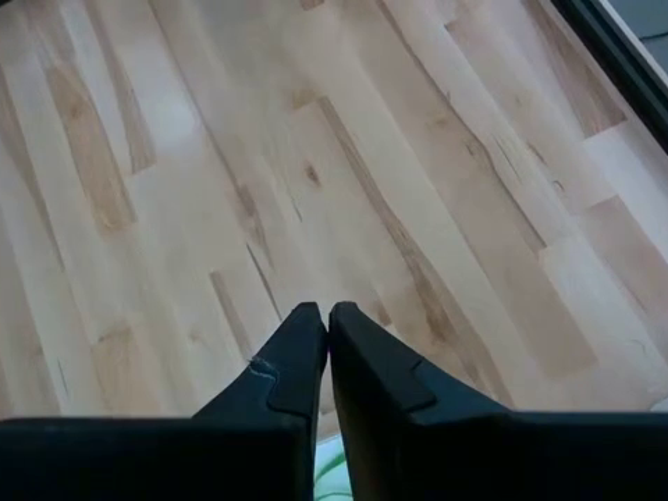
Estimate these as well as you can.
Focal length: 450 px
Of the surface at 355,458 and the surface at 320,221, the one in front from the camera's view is the surface at 355,458.
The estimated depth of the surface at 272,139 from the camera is 0.437 m.
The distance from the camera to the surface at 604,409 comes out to 0.373 m.
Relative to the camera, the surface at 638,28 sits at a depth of 0.439 m.
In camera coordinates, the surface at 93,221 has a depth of 0.429 m.
